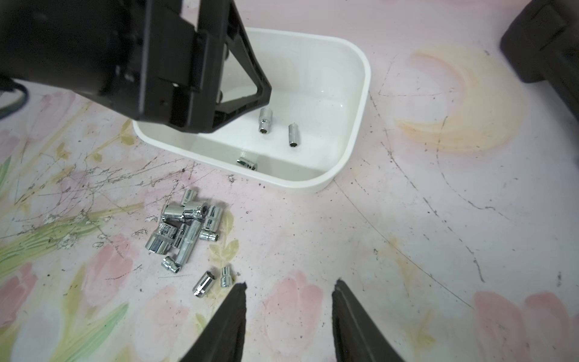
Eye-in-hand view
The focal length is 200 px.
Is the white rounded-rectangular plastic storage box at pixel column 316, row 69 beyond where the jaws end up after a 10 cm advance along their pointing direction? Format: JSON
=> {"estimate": true}
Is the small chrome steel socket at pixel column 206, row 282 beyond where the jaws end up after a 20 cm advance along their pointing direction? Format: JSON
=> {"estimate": false}
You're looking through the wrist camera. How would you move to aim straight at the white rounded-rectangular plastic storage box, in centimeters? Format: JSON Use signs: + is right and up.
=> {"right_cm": 3.6, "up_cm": 8.7}
